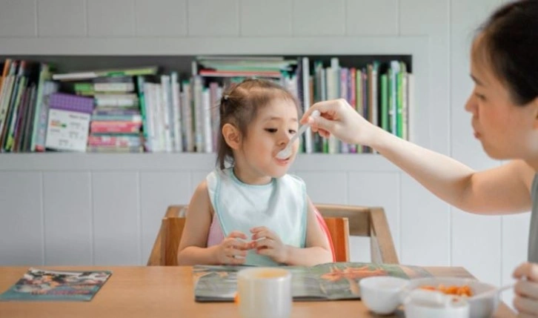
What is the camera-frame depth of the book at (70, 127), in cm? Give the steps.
Opposite edges: (46, 127), (88, 132)
Real size across the view ≈ 15.7 cm
Size in pixels = sqrt((88 - 46)^2 + (132 - 127)^2) = 42 px
Focal length ≈ 770 px
Distance = focal length * real size / size in pixels = 770 * 15.7 / 42 = 287.8 cm
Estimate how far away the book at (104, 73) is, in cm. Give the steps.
Opposite edges: (51, 78), (158, 70)
Real size across the view ≈ 39.7 cm
Size in pixels = sqrt((158 - 51)^2 + (78 - 70)^2) = 107 px
Distance = focal length * real size / size in pixels = 770 * 39.7 / 107 = 285.7 cm
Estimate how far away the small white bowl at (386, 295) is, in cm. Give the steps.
Opposite edges: (358, 282), (408, 282)
Real size across the view ≈ 8.0 cm
Size in pixels = 408 - 358 = 50 px
Distance = focal length * real size / size in pixels = 770 * 8.0 / 50 = 123.2 cm
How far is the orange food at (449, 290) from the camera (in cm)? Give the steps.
Opposite edges: (420, 288), (472, 290)
Real size across the view ≈ 8.3 cm
Size in pixels = sqrt((472 - 420)^2 + (290 - 288)^2) = 52 px
Distance = focal length * real size / size in pixels = 770 * 8.3 / 52 = 122.9 cm
